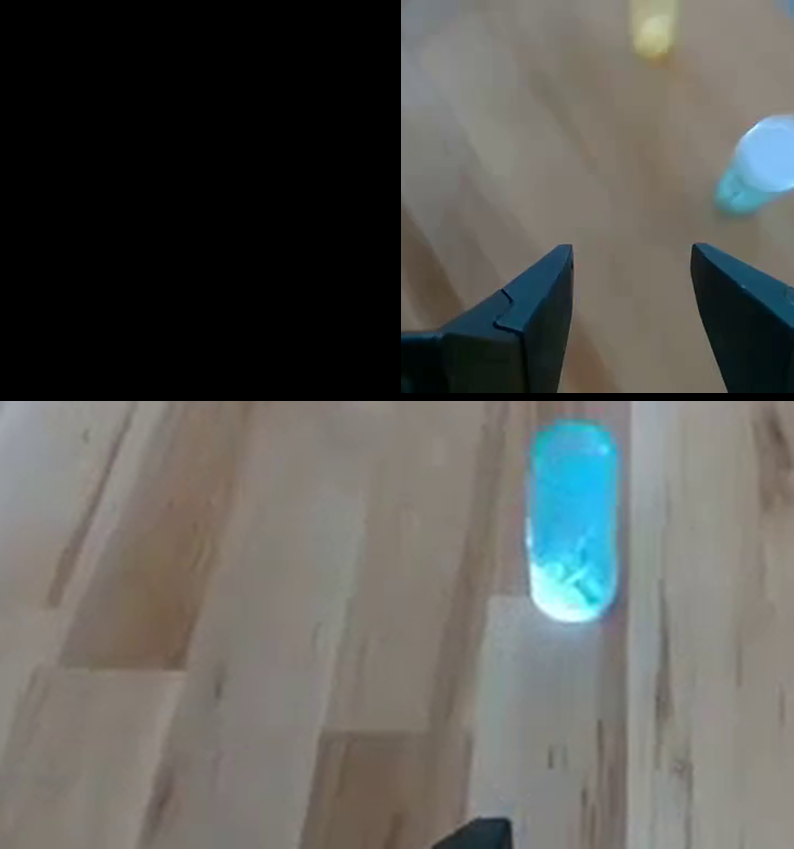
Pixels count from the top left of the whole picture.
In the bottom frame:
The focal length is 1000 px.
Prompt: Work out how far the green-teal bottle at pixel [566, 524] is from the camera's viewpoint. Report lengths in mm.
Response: 274 millimeters

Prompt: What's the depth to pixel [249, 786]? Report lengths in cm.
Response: 28.6 centimeters

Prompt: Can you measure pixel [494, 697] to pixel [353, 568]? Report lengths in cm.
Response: 6.7 centimeters

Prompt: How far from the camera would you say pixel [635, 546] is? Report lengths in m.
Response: 0.316 meters

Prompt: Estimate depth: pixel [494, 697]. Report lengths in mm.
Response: 291 millimeters

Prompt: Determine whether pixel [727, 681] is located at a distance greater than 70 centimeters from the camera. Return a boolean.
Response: False

